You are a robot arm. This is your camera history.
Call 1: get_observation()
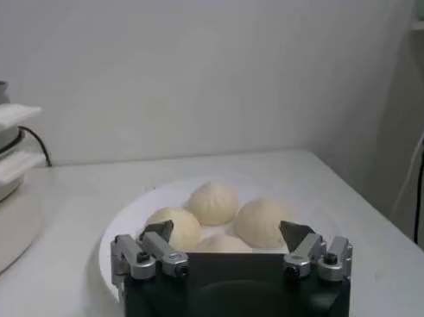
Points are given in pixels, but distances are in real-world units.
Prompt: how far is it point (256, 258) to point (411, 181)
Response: It comes to 82.0 centimetres.

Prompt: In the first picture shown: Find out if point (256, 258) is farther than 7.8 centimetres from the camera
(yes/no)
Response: Yes.

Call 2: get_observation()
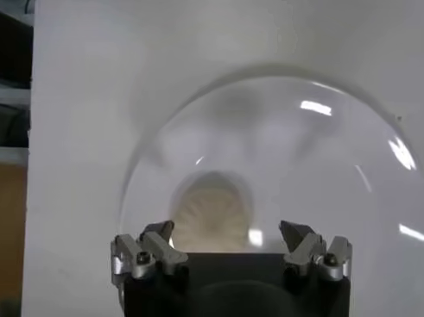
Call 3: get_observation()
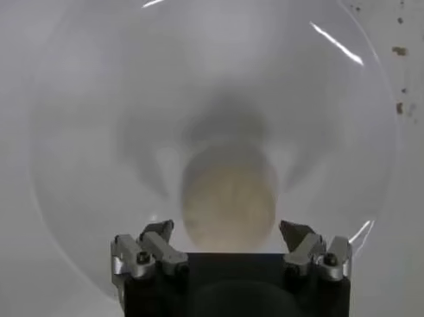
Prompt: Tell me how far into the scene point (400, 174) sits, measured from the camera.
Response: Estimated at 27.5 centimetres.

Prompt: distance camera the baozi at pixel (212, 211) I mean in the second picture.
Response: Close to 29.2 centimetres.

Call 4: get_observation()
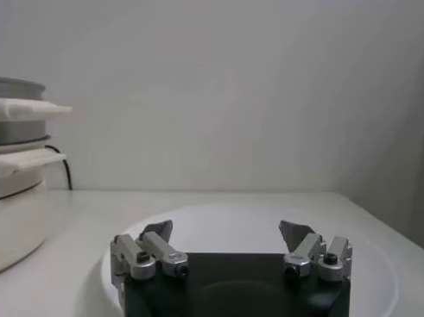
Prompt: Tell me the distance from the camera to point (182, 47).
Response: Close to 62.6 centimetres.

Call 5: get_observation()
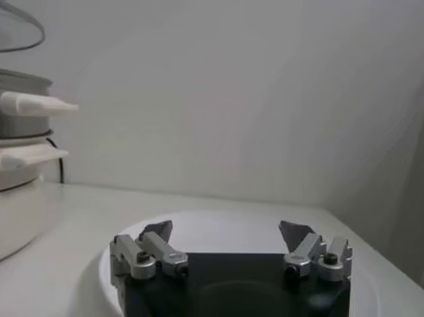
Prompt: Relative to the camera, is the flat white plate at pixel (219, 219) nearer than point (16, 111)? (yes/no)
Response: No.

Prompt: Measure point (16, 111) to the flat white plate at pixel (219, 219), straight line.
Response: ~34.0 centimetres

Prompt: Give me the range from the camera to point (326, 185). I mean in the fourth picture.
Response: Maybe 69.2 centimetres.

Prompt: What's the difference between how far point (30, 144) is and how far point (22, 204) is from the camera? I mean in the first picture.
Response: 28.5 centimetres.

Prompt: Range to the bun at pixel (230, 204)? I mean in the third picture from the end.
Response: The camera is 27.1 centimetres from the bun at pixel (230, 204).

